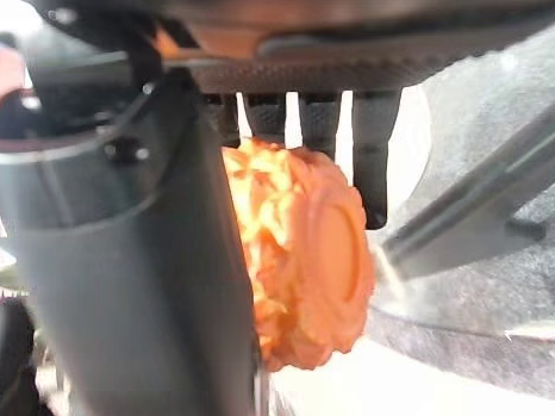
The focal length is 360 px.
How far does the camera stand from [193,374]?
0.077 meters

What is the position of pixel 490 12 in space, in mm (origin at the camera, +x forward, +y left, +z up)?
(55, -34, 31)

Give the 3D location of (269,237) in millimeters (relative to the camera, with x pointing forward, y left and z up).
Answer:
(100, 3, -8)

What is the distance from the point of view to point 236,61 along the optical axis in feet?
0.218

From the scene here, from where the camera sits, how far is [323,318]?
10.0cm

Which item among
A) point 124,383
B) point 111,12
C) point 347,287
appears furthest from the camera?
point 347,287

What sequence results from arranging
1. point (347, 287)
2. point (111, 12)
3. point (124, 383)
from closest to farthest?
1. point (111, 12)
2. point (124, 383)
3. point (347, 287)

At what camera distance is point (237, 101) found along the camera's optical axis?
0.444 feet

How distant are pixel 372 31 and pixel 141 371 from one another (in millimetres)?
77

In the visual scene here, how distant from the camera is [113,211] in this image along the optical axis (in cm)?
5.9

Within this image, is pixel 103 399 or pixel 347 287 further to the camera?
pixel 347 287

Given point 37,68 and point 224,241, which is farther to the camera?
point 224,241

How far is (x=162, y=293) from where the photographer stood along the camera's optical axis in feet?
0.227

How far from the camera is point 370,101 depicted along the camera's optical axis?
0.112m

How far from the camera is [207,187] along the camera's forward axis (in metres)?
0.070

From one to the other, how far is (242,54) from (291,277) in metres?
0.058

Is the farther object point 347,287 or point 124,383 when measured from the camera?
point 347,287

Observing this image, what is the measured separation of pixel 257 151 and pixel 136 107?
6.5cm

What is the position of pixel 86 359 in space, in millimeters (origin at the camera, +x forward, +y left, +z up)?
(72, 37, -29)

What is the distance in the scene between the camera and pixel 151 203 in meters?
0.062
